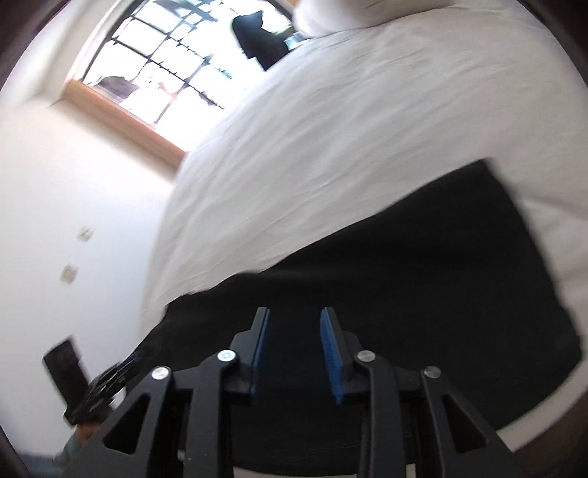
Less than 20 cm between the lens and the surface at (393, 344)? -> Yep.
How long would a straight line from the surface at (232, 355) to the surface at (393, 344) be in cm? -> 10.7
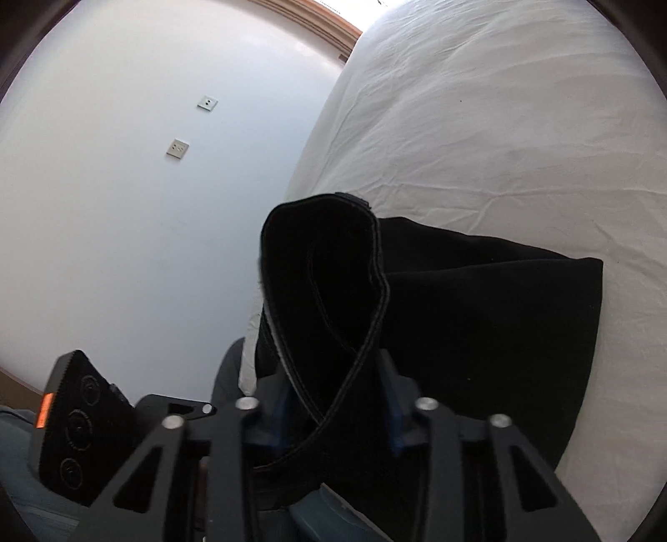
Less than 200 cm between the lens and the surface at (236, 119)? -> Yep.
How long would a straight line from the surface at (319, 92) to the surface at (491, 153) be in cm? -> 187.2
